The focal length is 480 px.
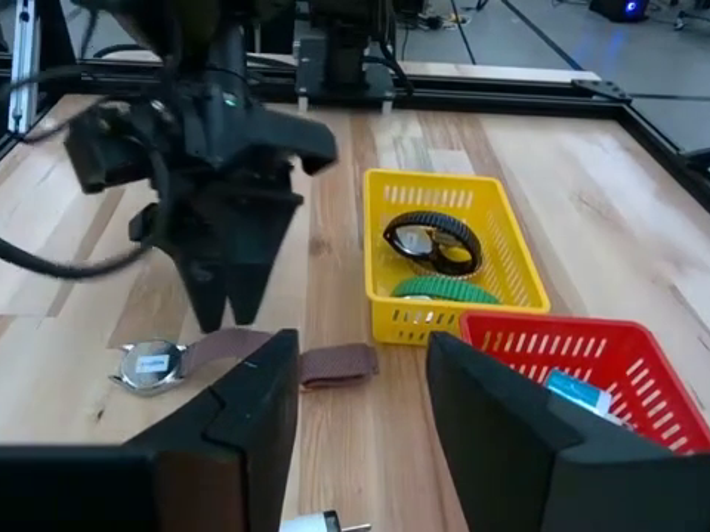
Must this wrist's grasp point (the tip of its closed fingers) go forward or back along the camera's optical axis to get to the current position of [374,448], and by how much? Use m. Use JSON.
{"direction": "forward", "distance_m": 0.170}

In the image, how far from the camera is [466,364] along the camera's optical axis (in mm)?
88

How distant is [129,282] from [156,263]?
2.7 cm

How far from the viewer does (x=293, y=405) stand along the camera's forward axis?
0.302ft

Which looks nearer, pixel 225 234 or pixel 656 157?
pixel 225 234

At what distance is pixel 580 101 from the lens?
0.66m

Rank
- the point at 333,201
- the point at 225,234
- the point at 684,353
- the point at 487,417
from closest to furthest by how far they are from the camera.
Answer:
the point at 487,417, the point at 225,234, the point at 684,353, the point at 333,201

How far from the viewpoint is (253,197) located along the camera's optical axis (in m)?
0.26

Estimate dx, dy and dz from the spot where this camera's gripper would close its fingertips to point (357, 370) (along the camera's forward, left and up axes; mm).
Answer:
(202, 1, -49)

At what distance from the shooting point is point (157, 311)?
0.34m

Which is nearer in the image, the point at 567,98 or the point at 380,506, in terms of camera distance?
the point at 380,506

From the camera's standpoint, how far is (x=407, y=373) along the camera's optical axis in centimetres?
32.3

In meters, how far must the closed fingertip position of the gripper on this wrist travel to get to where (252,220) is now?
0.17

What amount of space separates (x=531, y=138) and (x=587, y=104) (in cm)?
11.8

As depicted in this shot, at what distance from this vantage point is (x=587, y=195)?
1.687 feet

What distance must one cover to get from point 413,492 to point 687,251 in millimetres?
358

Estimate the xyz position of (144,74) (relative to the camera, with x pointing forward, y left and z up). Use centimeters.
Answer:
(61.8, 28.1, 25.5)

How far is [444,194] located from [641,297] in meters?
0.18

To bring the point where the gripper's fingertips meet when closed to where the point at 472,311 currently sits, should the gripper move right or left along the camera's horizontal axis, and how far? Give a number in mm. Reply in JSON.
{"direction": "right", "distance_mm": 67}

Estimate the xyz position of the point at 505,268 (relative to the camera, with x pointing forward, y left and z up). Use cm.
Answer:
(36.2, -10.9, -0.2)

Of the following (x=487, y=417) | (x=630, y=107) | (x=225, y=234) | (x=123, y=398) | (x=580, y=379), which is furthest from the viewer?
(x=630, y=107)

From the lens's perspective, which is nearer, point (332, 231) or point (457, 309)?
point (457, 309)

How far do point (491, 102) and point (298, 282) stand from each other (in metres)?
0.42

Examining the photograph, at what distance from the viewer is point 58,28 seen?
21.43 inches

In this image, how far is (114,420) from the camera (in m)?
0.27

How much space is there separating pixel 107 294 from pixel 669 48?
4698mm

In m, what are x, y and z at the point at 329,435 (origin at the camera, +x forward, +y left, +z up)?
(0.283, 0.016, -0.100)
